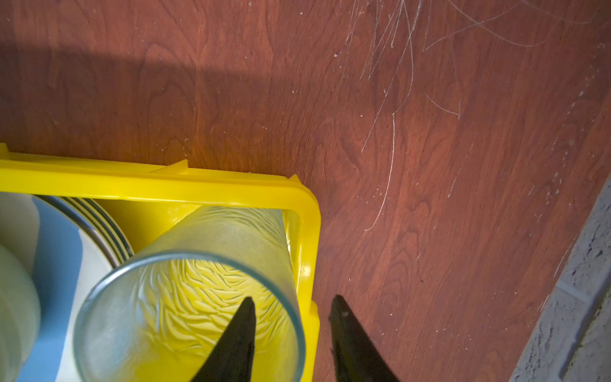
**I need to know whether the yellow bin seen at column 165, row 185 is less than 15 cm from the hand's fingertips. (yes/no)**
yes

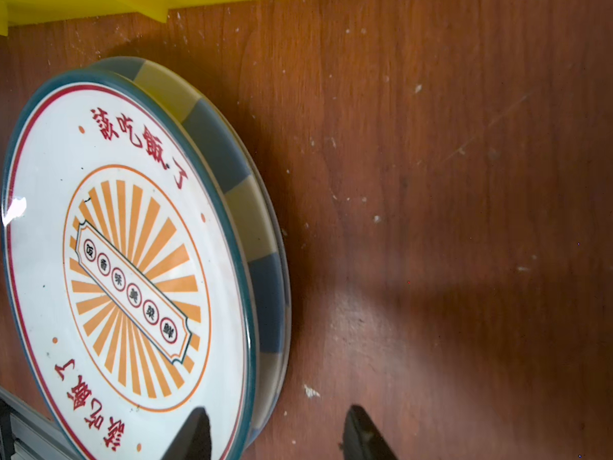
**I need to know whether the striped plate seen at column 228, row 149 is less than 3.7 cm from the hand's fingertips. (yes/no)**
no

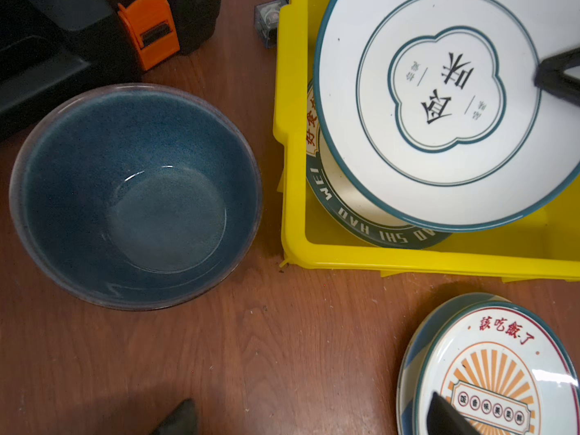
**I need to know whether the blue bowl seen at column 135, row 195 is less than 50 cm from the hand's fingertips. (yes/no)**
yes

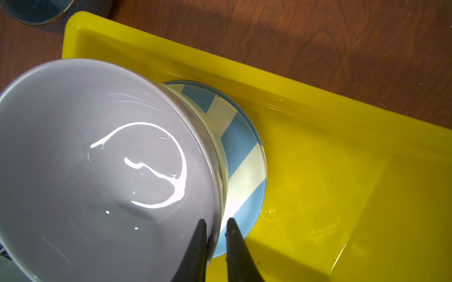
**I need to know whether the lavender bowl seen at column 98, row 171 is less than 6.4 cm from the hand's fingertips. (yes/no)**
no

